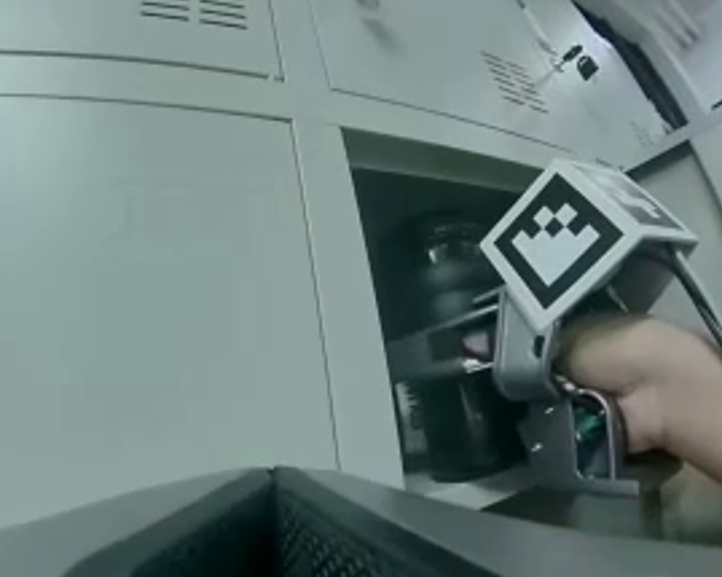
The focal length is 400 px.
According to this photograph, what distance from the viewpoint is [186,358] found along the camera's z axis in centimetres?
14.6

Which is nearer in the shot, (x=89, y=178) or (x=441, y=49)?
(x=89, y=178)

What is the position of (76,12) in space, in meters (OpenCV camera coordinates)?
(-0.157, -0.163, 0.168)

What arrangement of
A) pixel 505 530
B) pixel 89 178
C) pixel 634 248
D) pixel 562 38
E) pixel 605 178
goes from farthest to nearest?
pixel 562 38 → pixel 605 178 → pixel 634 248 → pixel 89 178 → pixel 505 530

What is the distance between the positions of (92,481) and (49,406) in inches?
1.24

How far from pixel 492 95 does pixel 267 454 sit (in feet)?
1.092

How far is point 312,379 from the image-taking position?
0.558 ft

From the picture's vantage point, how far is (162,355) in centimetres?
14.2

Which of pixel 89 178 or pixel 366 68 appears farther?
pixel 366 68

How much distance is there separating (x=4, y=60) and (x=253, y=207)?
157 millimetres

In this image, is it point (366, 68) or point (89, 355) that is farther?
point (366, 68)

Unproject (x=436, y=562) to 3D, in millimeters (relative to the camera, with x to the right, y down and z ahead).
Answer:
(15, 49, 67)

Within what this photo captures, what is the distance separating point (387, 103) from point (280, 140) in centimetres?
9.4

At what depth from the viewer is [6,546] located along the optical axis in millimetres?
51

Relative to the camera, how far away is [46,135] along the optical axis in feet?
0.464

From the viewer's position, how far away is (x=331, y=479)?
0.338 ft

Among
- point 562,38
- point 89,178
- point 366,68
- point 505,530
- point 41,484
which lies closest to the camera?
point 505,530

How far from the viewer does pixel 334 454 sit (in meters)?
0.164

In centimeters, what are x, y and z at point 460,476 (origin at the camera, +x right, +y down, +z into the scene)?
(6.8, 12.4, 26.1)

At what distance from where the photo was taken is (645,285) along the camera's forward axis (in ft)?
0.754

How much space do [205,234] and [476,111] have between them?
245 millimetres

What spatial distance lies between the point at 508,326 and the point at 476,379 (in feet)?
0.176

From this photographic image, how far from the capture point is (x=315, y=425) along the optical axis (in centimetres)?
16.4
